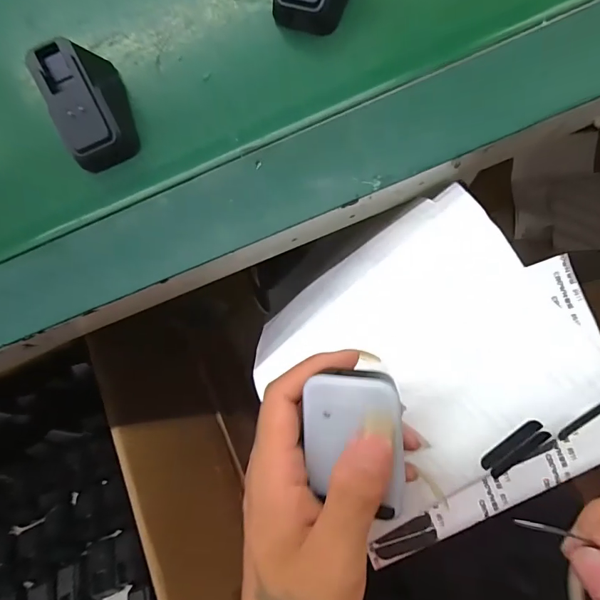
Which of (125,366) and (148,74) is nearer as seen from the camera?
(148,74)

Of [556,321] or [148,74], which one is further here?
[148,74]

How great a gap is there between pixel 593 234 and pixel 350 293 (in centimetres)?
91.4

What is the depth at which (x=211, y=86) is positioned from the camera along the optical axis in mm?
272

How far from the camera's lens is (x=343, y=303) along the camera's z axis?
0.274 m

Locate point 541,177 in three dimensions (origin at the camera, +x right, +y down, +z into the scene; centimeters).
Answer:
(51.9, -26.2, 90.7)

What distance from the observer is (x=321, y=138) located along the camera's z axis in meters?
0.247

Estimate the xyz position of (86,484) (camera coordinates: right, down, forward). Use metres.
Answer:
(-0.305, 0.264, 0.603)

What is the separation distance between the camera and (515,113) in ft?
0.791

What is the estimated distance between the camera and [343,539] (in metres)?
0.170

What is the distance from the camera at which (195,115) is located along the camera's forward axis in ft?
0.893

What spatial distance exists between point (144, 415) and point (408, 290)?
0.484 metres

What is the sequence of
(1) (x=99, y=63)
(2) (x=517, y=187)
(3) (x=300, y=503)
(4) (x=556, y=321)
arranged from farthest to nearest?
(2) (x=517, y=187), (1) (x=99, y=63), (4) (x=556, y=321), (3) (x=300, y=503)

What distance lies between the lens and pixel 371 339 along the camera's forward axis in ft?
0.821

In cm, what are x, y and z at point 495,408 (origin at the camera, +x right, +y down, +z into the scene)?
(10.5, 5.8, 22.7)

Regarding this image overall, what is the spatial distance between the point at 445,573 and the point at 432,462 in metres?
0.163

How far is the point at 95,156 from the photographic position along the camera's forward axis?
0.266 metres

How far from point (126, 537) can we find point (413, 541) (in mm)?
488

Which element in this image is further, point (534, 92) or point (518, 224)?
point (518, 224)

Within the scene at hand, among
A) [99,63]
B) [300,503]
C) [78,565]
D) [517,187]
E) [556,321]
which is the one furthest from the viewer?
[517,187]

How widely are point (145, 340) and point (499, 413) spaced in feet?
1.650

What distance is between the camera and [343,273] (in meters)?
0.301

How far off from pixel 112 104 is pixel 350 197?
15.7 centimetres
